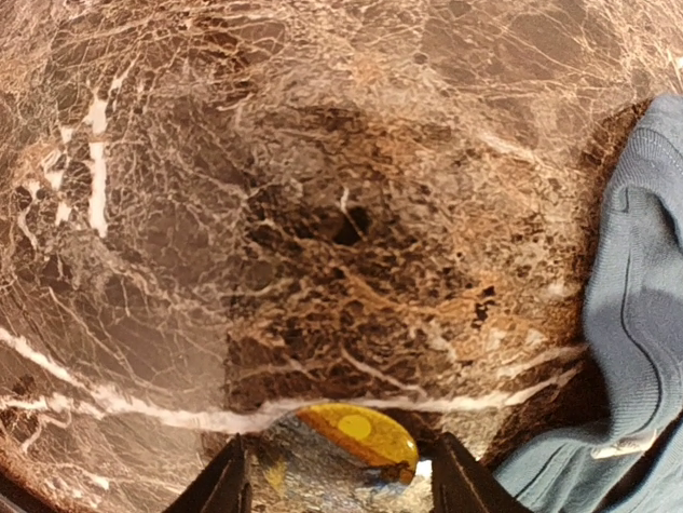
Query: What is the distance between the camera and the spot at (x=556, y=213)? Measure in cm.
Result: 8.7 centimetres
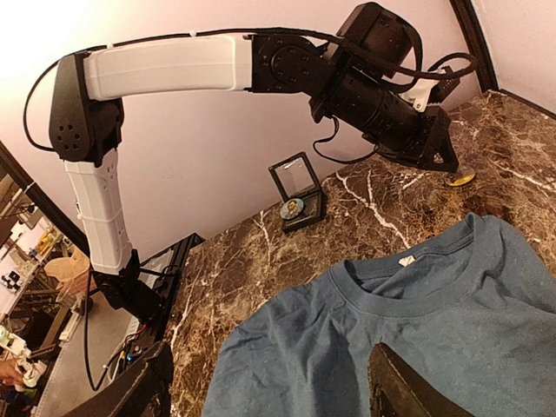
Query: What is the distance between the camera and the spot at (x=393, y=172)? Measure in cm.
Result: 42.6 centimetres
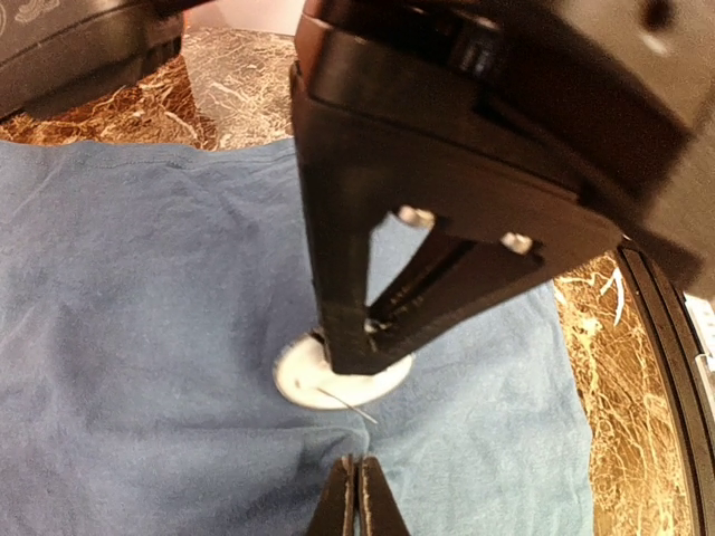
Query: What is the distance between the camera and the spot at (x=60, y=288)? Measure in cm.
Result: 13.0 centimetres
